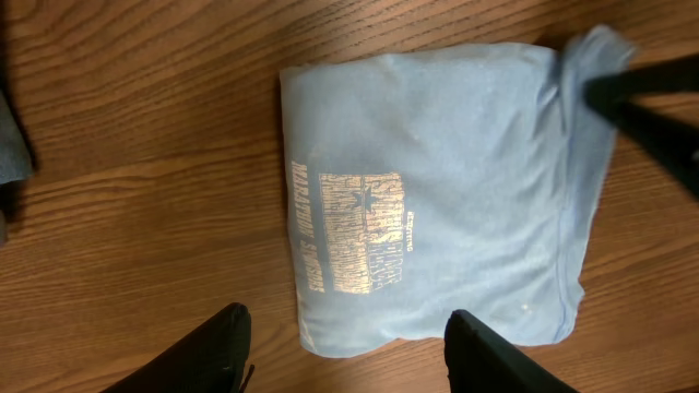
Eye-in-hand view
Depth order question: does the surface at <643, 235> come after the surface at <540, 76> going away from the camera?
[1] Yes
[2] No
1
How far apart, point to point, are the surface at <485, 362> and the surface at <675, 204>?
[1] 323 mm
[2] 673 mm
[3] 155 mm
1
How far into the scene is the surface at <304, 340>, counting from the camera?
[1] 284 mm
[2] 589 mm
1
Under 100 mm from the camera, the surface at <233, 353>?
[1] Yes
[2] No
1
Find the real distance, not the image one, between the surface at <540, 76> and the surface at <643, 235>.
[1] 633 mm
[2] 189 mm
[3] 346 mm
2
For the log: distance between the surface at <304, 340> and the surface at <233, 353>?
[1] 645 mm
[2] 215 mm
[3] 310 mm
[4] 448 mm
2
Work out how far the surface at <162, 304> is from the camera's viewpoint.
[1] 539 mm
[2] 1005 mm
[3] 155 mm
[4] 289 mm
4
does the camera sit more than 100 mm from the surface at <675, 204>
[1] Yes
[2] No
1
